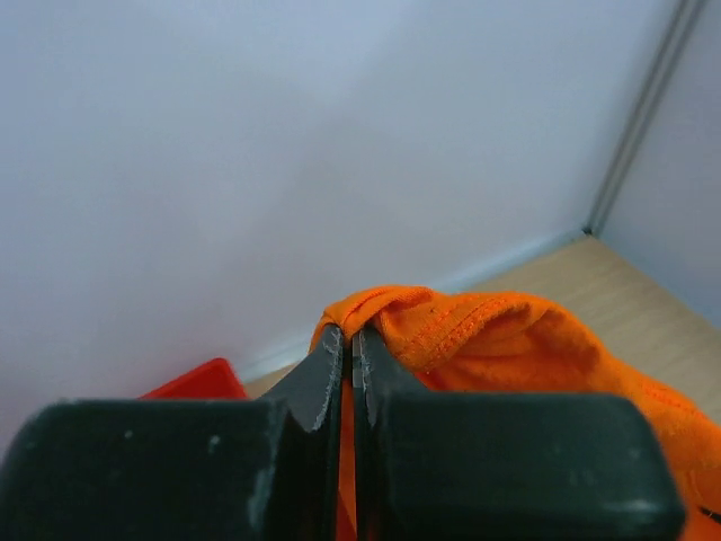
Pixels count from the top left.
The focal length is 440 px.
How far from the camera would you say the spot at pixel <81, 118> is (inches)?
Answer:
Roughly 16.4 inches.
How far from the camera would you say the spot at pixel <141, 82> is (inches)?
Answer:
Roughly 16.6 inches.
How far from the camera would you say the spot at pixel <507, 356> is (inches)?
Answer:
Roughly 6.6 inches.
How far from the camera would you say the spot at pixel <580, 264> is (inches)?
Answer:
Roughly 34.8 inches.
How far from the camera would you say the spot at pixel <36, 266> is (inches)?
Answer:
Roughly 19.0 inches.
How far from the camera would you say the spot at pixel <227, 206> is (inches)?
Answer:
Roughly 21.2 inches.
